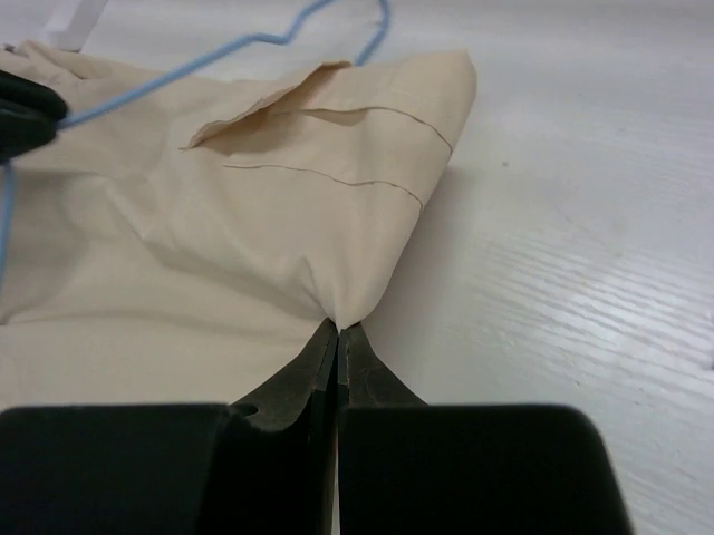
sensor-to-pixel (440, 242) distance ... 8.8 inches
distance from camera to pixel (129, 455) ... 1.2 inches
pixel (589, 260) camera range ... 7.8 inches
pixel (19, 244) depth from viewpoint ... 9.7 inches
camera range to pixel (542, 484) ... 1.2 inches
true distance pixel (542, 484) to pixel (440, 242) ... 7.8 inches
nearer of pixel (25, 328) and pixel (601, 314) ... Pixel (601, 314)
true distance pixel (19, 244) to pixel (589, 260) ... 11.8 inches
